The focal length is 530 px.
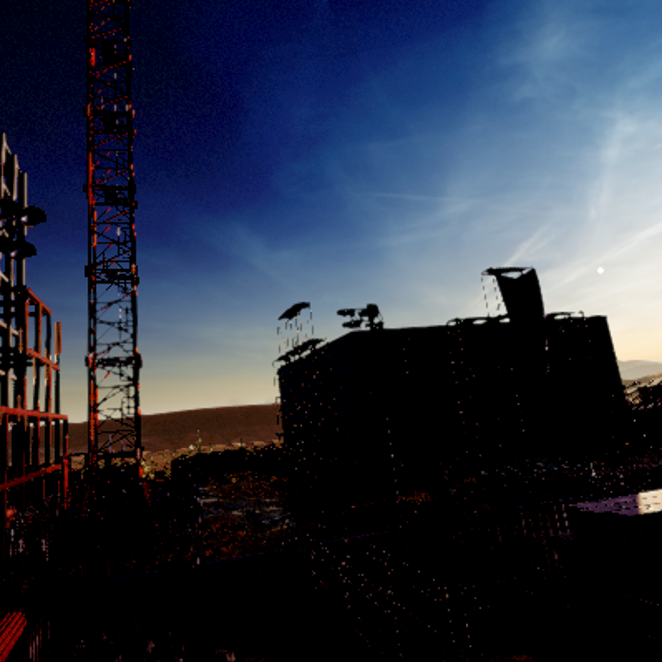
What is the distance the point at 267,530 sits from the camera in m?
29.9

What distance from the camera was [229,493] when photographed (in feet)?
148

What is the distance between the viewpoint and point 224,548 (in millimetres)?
25850

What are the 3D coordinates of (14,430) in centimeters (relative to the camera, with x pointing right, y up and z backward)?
(-2812, -857, -4613)

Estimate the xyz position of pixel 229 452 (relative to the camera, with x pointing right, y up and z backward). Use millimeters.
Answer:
(-12339, -14045, -64089)

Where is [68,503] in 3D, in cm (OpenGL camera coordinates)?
(-1536, -986, -3098)

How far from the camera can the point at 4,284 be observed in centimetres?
4404

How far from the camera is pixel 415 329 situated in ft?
141

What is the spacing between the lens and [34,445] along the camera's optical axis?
36.2 m

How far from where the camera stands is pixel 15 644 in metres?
16.7

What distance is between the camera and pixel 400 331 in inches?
1680

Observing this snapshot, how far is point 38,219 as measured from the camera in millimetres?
12157
